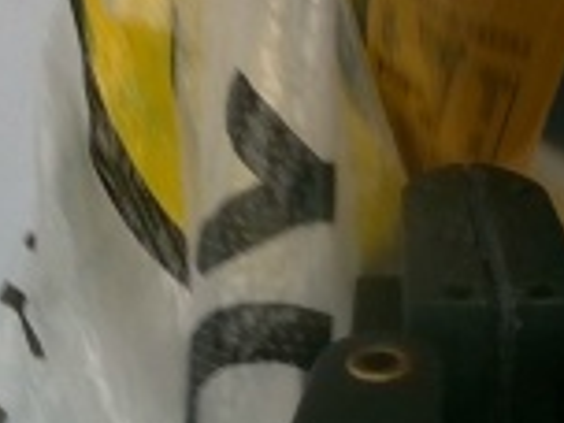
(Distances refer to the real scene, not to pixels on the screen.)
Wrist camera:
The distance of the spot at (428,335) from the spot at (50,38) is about 122 mm.
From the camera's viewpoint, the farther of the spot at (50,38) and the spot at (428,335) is the spot at (50,38).
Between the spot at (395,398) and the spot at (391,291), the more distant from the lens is the spot at (391,291).
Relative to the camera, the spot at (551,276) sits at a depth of 81 mm.
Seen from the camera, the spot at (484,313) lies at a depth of 78 mm.
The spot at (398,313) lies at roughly 86 mm from the camera.
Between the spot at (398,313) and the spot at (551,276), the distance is 16 mm.
